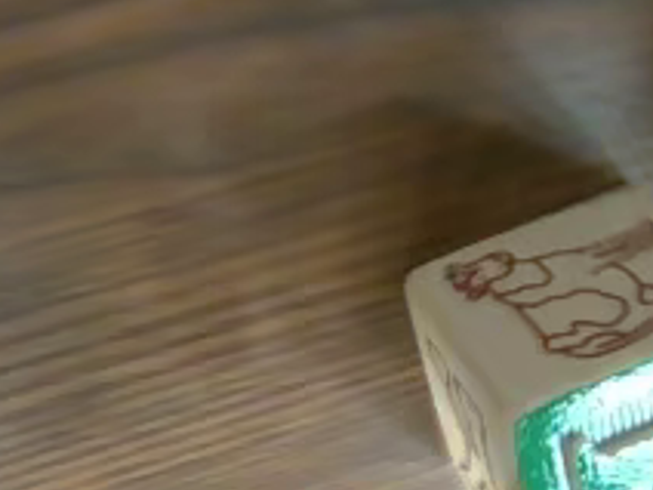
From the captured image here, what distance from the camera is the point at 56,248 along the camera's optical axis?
10.2 cm

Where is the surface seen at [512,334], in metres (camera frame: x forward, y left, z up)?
(0.099, -0.019, -0.009)

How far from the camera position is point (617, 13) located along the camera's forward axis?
10.7 cm

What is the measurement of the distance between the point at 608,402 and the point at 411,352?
0.102 ft

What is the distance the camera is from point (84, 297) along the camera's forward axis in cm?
10.5

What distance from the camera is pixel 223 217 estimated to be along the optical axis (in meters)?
0.10

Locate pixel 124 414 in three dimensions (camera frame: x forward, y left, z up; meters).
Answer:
(0.112, 0.022, -0.019)

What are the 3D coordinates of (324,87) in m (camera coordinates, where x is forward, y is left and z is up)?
(0.102, 0.000, 0.016)

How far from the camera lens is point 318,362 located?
0.12m

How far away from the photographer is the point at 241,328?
111 millimetres

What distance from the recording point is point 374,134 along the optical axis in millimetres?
105

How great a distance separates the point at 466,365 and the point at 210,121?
3.5 centimetres

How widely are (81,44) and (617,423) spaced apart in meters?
0.06

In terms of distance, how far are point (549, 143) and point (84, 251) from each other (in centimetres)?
5.1

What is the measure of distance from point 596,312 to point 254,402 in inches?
1.58

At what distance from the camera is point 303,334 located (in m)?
0.11

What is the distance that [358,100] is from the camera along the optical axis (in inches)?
4.09
